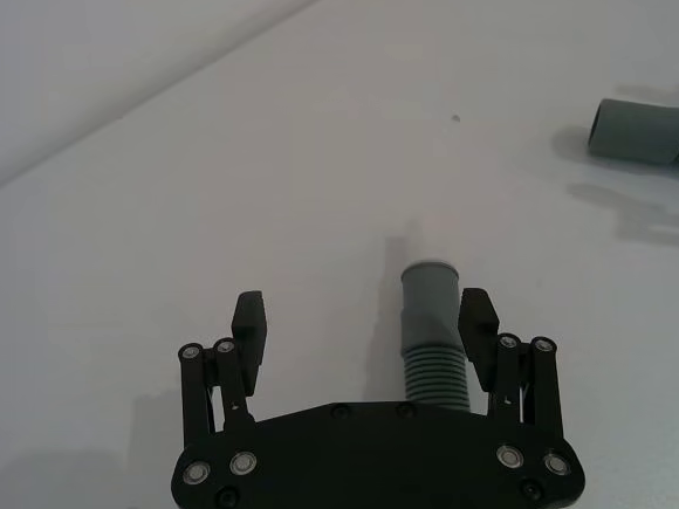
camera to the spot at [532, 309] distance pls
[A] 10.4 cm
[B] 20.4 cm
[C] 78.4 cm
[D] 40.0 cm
B
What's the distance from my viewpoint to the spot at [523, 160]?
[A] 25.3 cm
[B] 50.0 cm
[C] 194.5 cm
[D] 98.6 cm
A
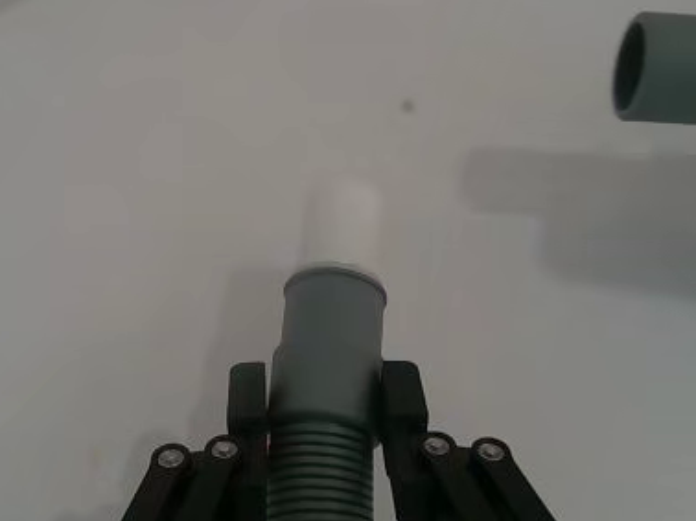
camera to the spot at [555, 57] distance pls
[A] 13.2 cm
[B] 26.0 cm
B
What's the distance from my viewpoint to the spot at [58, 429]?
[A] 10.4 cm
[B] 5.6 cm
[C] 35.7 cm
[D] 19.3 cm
D
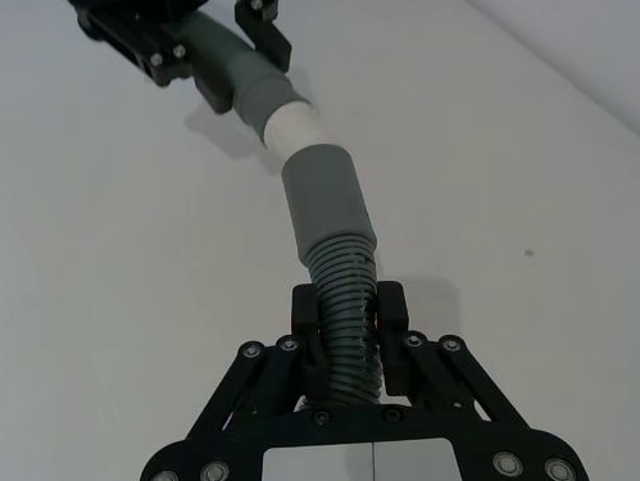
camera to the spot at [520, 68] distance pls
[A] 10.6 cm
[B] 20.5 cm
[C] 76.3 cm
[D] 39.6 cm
D
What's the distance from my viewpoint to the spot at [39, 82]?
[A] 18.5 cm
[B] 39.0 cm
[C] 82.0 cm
B
